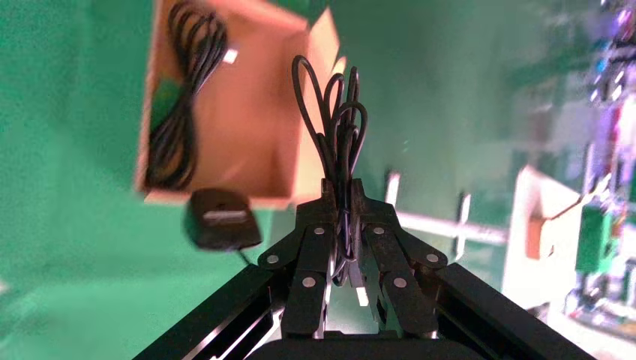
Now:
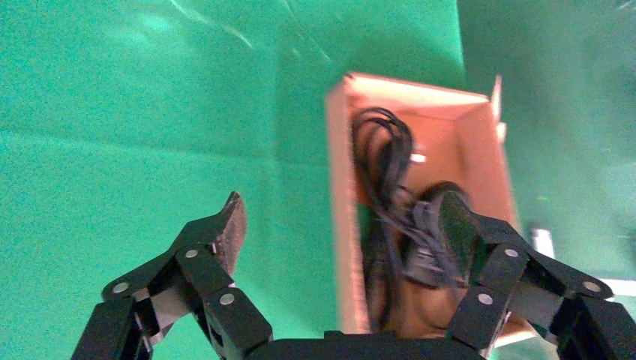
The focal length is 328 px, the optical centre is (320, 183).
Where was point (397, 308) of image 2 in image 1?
[190, 172]
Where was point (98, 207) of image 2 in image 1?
out of view
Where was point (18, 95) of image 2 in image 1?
out of view
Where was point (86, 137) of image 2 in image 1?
out of view
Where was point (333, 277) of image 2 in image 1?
[134, 136]
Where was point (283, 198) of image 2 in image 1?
[91, 56]
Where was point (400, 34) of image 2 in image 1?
out of view
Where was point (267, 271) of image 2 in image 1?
[65, 116]
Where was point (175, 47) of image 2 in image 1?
out of view
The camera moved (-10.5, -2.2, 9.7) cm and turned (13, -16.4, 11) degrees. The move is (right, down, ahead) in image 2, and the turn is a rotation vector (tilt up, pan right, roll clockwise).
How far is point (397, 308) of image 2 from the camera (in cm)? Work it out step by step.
Same point in image 1: (190, 172)
Lens distortion: small
With the camera's turn undone = (190, 172) rotated by (-13, 16.4, -11) degrees = (295, 261)
Parallax in x = 295 - 397 = -102 px
Pixels from centre = 295 - 320 = -25 px
Depth = (focal length * move right - pixels from centre * move ahead) / parallax = (328 * (-10.5) - (-25) * 9.7) / (-102) = (-3444 - (-242.5)) / (-102) = -3201.5 / (-102) = 31.4 cm
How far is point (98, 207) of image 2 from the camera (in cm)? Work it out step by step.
Same point in image 1: out of view, so can't triangulate
Depth by eye: about 23.9 cm
